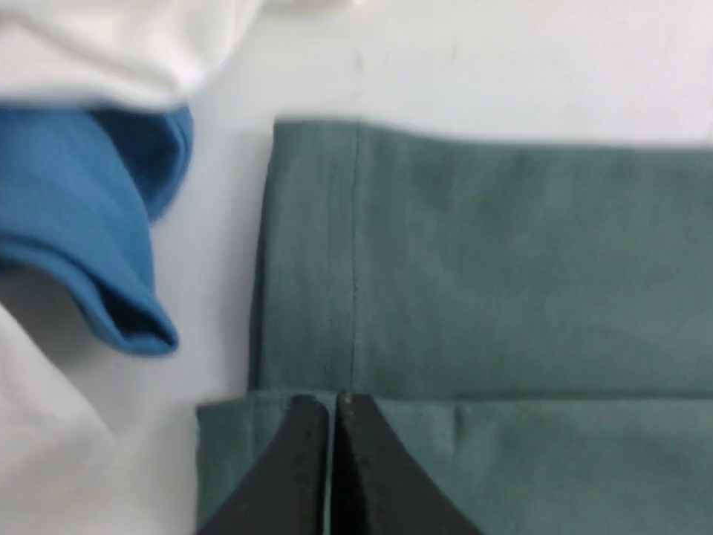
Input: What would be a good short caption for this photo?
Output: Green, blue and white fabric on a white surface
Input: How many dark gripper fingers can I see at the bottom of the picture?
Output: There are two dark gripper fingers in view.
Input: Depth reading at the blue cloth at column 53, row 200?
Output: 0.130 m.
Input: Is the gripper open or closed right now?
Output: The gripper looks closed, with its dark fingertips close together.
